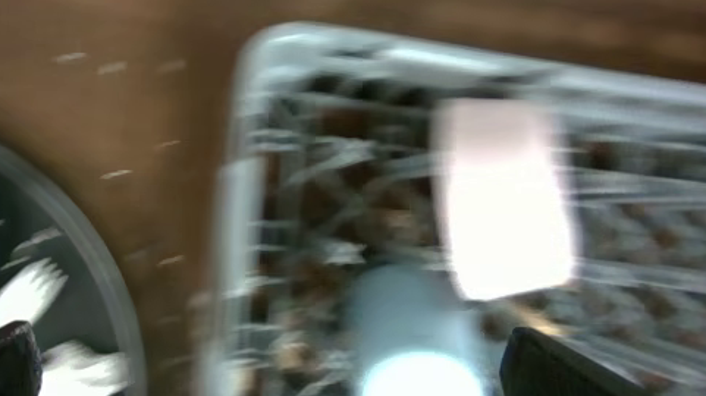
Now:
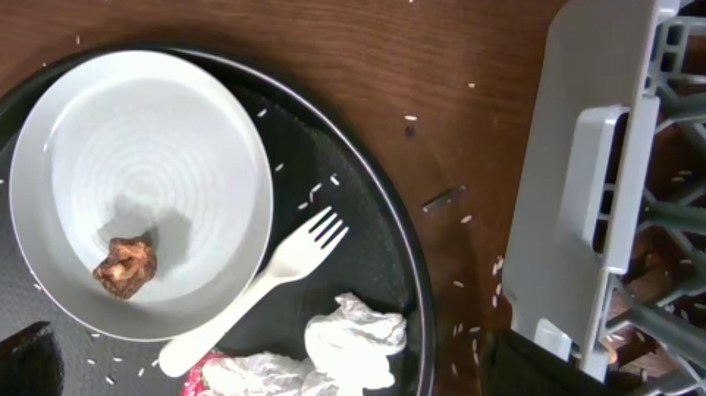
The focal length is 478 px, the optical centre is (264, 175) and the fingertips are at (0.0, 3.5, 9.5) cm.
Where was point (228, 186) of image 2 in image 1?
out of view
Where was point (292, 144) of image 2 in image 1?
[7, 200]
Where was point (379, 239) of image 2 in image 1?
[95, 286]
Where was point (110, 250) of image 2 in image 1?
out of view
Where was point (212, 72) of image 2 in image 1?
out of view
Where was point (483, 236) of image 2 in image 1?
[185, 274]
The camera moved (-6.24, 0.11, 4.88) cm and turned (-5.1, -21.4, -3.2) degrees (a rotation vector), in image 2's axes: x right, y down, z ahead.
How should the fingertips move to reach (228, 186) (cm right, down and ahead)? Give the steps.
Match in image 1: out of view, so can't triangulate
Estimated depth ≈ 30.9 cm
Right of the camera = (x - centre x) · depth / focal length = (228 - 264) · 30.9 / 478 = -2.3 cm
Down from the camera = (y - centre y) · depth / focal length = (186 - 175) · 30.9 / 478 = 0.7 cm
Offset = (right, down, depth) - fingertips = (-2.3, 0.7, 30.9) - (0.0, 3.5, 9.5) = (-2.3, -2.8, 21.4) cm
Between the fingers? no
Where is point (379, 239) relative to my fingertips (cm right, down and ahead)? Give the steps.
Match in image 1: (95, 286)
Lens distortion: small
With the camera's turn undone = (95, 286) rotated by (5.1, 21.4, 3.2) degrees = (277, 232)
Shift in x = 277 - 379 = -102 px
Pixels from centre = 277 - 264 = 13 px
Depth = (focal length · move right - pixels from centre · move ahead) / shift = (478 · (-6.24) - 13 · 4.88) / (-102) = (-2982.72 - 63.44) / (-102) = -3046.16 / (-102) = 29.9 cm
Right of the camera = (x - centre x) · depth / focal length = (379 - 264) · 29.9 / 478 = 7.2 cm
Down from the camera = (y - centre y) · depth / focal length = (239 - 175) · 29.9 / 478 = 4.0 cm
Offset = (right, down, depth) - fingertips = (7.2, 4.0, 29.9) - (0.0, 3.5, 9.5) = (7.2, 0.5, 20.4) cm
Between the fingers? no
